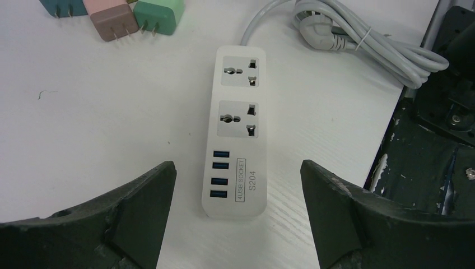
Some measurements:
- Suppose the robot wants the green plug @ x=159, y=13 to leave its view as fast as possible. Should it rotate the camera right or left?
= right
- In a vertically flipped version of this photo, is the green plug on the right or left?
= left
- With a dark bar growing down from the image's top, would the white power strip stay uncovered longer than the green plug?
= yes
